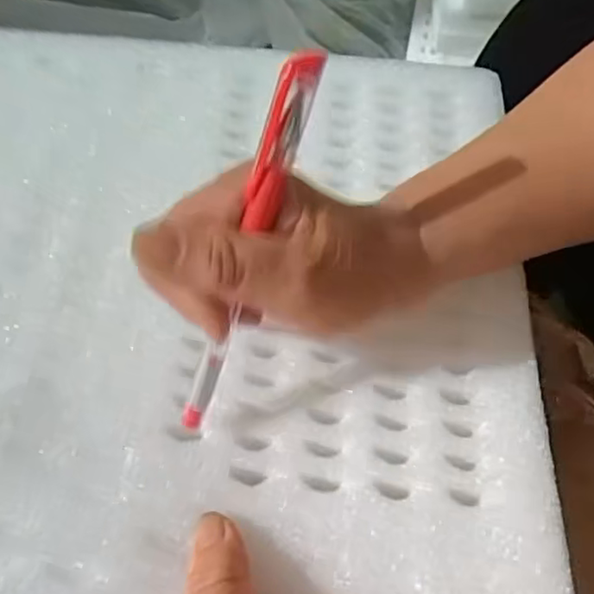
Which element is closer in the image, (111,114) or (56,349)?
(56,349)

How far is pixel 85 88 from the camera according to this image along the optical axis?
1.195 feet

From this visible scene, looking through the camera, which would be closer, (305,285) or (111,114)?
(305,285)

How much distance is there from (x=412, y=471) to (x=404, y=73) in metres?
0.25

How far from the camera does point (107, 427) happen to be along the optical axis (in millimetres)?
259

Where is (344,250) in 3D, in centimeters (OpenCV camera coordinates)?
(1.7, -1.6, 21.8)

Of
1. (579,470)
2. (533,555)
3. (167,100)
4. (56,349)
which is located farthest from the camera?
(167,100)

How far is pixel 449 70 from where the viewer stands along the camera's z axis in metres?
0.39

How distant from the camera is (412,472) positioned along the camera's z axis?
0.853 feet

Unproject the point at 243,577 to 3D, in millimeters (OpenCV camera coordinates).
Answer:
(-19, 98, 216)

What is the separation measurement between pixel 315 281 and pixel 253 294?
0.072 ft

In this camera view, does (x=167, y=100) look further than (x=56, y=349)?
Yes

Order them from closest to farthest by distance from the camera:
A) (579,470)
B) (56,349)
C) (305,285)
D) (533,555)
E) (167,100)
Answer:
(305,285), (533,555), (56,349), (579,470), (167,100)

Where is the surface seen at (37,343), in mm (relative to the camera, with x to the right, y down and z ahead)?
(-117, 21, 279)

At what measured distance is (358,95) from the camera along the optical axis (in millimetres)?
374

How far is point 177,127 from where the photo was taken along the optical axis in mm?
357

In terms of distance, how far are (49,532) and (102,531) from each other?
19 millimetres

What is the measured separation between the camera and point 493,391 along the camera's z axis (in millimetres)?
279

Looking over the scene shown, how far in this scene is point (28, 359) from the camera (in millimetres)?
274

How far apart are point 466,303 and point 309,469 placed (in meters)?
0.11

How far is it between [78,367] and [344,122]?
0.668 ft

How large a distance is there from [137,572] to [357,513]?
0.286ft

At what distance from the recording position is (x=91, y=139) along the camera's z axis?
0.35m
